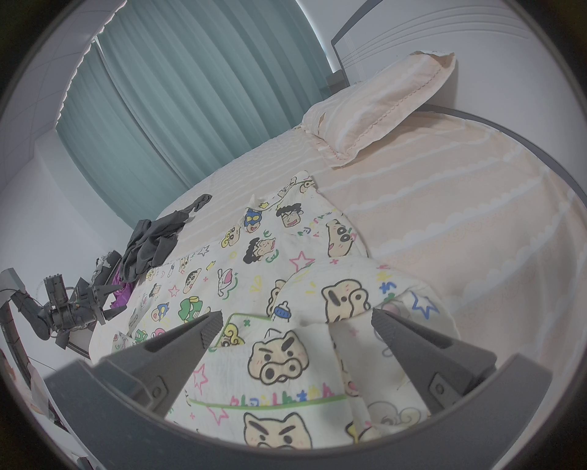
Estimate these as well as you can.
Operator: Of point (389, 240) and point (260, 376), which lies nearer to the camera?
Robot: The nearer to the camera, of point (389, 240) and point (260, 376), is point (260, 376).
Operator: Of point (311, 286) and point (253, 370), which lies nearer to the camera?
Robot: The nearer to the camera, of point (311, 286) and point (253, 370), is point (253, 370).
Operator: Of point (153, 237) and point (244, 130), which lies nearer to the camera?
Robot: The nearer to the camera, of point (153, 237) and point (244, 130), is point (153, 237).
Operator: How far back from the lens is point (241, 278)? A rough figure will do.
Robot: From the lens, point (241, 278) is about 21 centimeters away.
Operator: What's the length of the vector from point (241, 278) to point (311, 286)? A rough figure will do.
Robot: Point (241, 278) and point (311, 286) are 11 centimeters apart.
